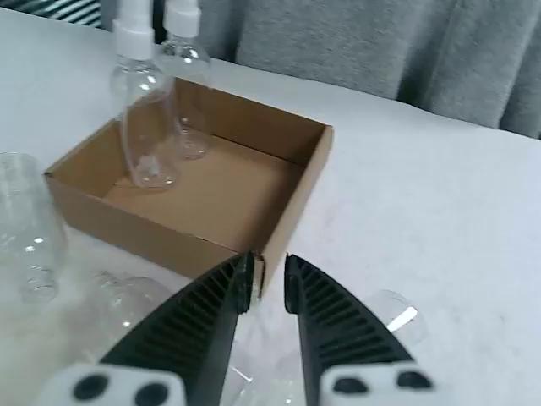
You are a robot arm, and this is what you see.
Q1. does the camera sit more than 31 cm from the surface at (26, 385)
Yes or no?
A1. No.

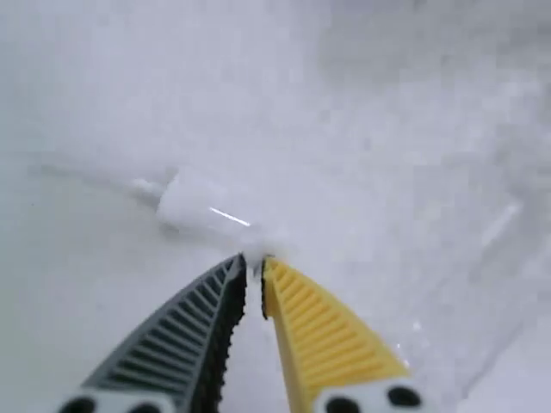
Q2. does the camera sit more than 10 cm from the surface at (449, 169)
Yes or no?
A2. Yes.

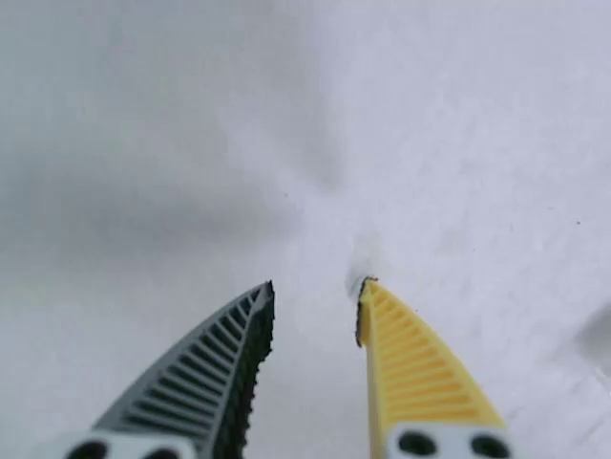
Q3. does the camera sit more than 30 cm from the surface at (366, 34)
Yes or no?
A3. No.

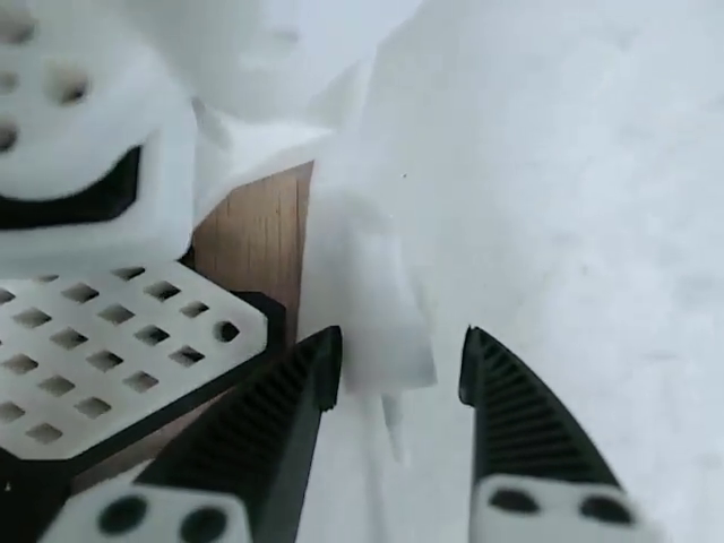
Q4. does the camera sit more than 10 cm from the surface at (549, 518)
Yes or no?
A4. No.

